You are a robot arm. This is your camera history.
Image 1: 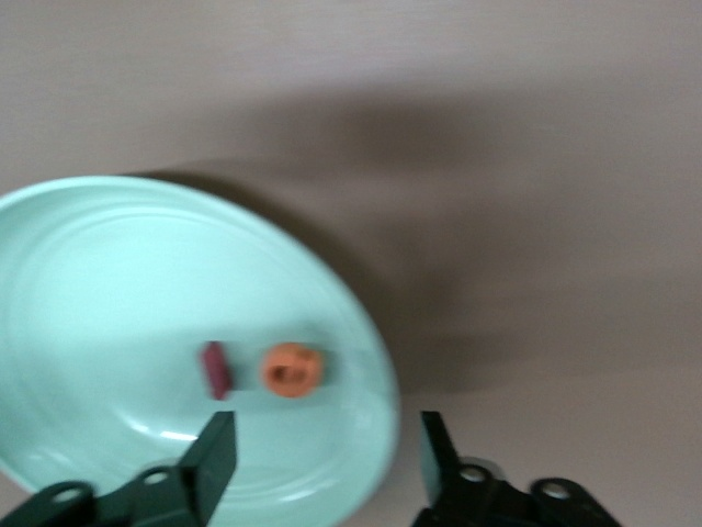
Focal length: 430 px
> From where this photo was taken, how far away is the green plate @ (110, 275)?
Seen from the camera, the green plate @ (110, 275) lies at a depth of 17.4 centimeters.
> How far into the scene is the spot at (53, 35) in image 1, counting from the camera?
The spot at (53, 35) in image 1 is at a depth of 14.6 centimeters.
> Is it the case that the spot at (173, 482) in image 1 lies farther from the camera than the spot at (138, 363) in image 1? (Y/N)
N.
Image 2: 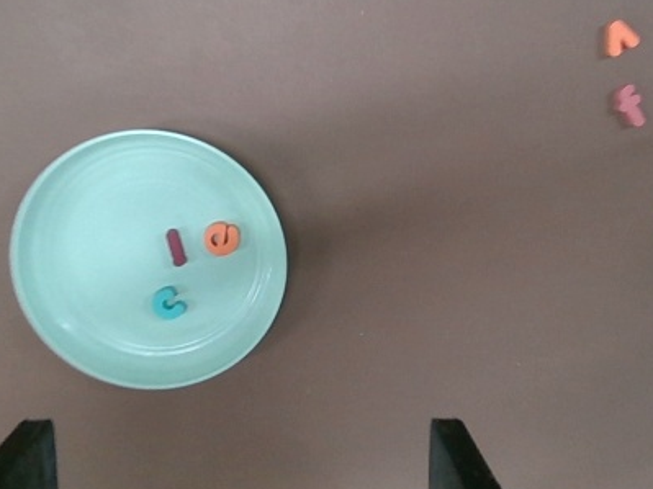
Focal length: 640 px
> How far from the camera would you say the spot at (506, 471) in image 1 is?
The spot at (506, 471) in image 1 has a depth from the camera of 21.6 centimeters.
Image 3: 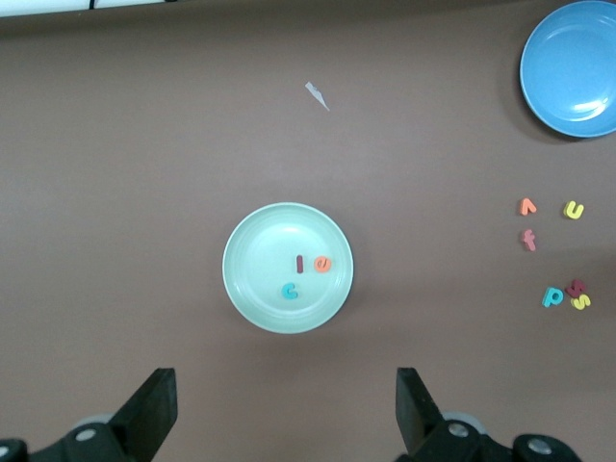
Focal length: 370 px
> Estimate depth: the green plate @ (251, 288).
From the look of it, the green plate @ (251, 288) is 57.7 centimeters from the camera.
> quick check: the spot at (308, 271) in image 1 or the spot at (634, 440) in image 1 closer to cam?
Between the spot at (308, 271) in image 1 and the spot at (634, 440) in image 1, the one that comes first in depth is the spot at (308, 271) in image 1.
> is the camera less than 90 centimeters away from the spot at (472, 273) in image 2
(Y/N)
Y.
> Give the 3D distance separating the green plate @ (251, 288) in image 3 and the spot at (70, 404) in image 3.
Going straight from the green plate @ (251, 288) in image 3 to the spot at (70, 404) in image 3 covers 35.5 centimeters.
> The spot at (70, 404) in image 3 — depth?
The camera is separated from the spot at (70, 404) in image 3 by 59.9 centimeters.
